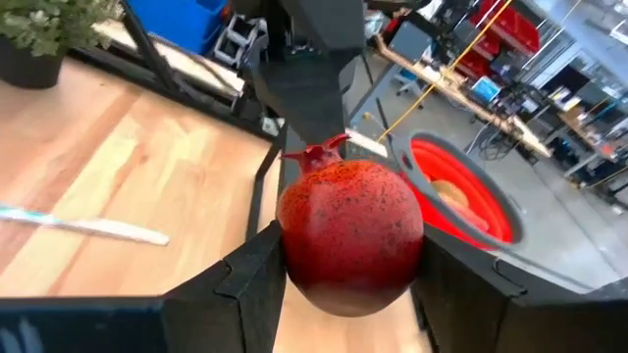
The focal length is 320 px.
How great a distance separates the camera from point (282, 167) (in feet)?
1.236

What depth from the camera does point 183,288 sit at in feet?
0.201

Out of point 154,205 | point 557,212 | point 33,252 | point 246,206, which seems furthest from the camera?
point 557,212

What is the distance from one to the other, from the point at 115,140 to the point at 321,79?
0.391 metres

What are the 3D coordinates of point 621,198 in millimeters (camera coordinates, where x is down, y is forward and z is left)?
(314, 4756, -4654)

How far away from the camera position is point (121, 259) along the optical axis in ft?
1.127

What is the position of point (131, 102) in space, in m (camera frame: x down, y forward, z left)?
(-0.120, 0.502, 0.292)

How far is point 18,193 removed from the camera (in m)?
0.332

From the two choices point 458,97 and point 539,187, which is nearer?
point 458,97

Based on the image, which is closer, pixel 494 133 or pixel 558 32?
pixel 494 133

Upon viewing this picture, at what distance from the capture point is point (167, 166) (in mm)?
457

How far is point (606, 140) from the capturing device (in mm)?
4524

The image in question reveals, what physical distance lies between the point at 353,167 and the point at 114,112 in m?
0.499

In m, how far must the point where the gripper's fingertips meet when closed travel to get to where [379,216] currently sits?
0.028

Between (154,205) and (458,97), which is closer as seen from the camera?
(154,205)

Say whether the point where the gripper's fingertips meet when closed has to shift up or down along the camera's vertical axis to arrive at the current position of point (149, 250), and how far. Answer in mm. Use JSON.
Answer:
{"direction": "down", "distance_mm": 66}

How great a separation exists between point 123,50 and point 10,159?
27.1 centimetres

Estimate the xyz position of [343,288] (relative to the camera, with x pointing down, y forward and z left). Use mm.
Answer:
(30, 84, -8)

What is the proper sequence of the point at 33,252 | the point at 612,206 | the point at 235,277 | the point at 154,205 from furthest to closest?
the point at 612,206, the point at 154,205, the point at 33,252, the point at 235,277

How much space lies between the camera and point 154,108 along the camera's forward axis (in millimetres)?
519

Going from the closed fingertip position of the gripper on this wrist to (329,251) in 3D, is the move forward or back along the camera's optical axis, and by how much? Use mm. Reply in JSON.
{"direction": "back", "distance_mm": 26}

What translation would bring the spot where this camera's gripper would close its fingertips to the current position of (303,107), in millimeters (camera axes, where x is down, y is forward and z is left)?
(-53, 47, 16)

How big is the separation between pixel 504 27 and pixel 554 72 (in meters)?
1.261

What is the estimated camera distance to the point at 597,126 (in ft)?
15.043

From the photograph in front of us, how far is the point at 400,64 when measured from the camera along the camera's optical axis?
6.748 feet

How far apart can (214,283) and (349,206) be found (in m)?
0.039

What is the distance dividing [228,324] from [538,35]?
19.129 ft
